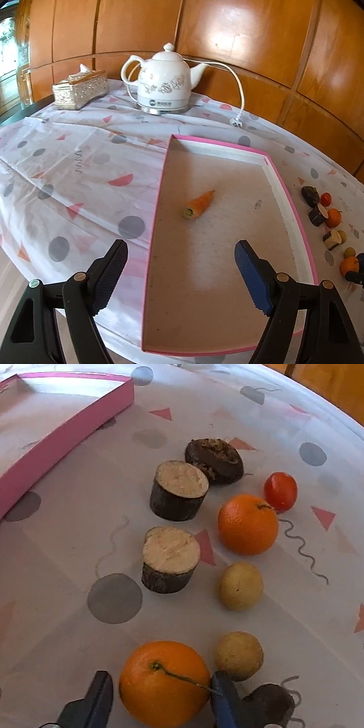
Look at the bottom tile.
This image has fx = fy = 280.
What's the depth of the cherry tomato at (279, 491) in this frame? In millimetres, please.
201 mm
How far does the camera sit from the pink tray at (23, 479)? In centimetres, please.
16.9 cm
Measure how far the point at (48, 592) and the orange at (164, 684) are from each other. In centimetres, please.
8.9 cm
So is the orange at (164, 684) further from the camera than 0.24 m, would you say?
No
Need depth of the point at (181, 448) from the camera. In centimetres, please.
23.7 cm
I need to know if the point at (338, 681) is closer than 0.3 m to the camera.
Yes
